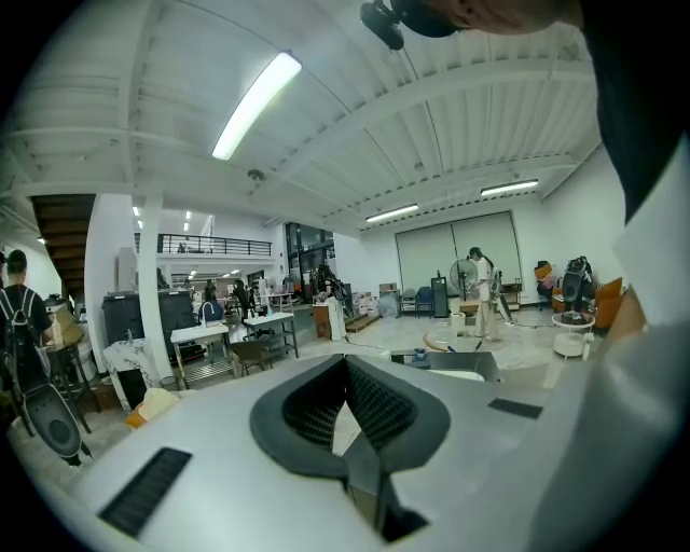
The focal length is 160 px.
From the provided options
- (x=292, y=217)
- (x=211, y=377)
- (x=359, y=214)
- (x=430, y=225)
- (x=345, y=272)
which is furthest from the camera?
(x=345, y=272)

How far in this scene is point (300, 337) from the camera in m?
3.346

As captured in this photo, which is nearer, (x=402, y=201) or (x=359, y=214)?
(x=402, y=201)

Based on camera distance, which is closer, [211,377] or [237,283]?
[211,377]

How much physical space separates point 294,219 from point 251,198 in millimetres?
1044

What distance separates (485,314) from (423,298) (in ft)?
7.005

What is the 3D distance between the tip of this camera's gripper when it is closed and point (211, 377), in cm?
278.0

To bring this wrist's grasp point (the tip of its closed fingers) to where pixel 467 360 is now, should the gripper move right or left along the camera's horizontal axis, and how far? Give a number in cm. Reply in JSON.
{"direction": "right", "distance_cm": 64.2}

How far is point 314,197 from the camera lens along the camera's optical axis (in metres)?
3.038

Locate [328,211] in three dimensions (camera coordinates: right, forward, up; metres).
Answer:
(-0.384, 3.793, 1.569)

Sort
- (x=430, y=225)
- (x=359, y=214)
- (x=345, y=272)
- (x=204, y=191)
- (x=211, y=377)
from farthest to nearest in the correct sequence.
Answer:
(x=345, y=272)
(x=430, y=225)
(x=359, y=214)
(x=204, y=191)
(x=211, y=377)

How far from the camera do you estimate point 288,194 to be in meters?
2.779

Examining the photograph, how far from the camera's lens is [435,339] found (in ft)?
8.833

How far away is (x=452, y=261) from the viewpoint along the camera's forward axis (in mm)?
4050

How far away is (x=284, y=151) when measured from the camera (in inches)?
67.03

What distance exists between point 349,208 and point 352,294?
2779 mm

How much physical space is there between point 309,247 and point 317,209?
73.75 inches

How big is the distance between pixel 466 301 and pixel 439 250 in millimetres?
1574

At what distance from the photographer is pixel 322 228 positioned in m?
4.089

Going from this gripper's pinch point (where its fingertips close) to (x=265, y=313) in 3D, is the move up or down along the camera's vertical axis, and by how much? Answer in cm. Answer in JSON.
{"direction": "down", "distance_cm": 57.6}

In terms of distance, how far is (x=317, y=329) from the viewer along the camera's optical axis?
3660 millimetres

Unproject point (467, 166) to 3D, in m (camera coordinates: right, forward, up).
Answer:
(2.113, 2.082, 1.886)

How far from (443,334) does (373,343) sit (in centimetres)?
139.8

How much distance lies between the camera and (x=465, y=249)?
12.848ft

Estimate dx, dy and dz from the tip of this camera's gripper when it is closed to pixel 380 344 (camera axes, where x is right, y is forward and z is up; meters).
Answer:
(0.664, 2.773, -1.226)

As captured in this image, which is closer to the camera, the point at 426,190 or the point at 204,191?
the point at 204,191

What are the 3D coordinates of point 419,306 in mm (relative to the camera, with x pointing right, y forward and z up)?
(2191, 4423, -883)
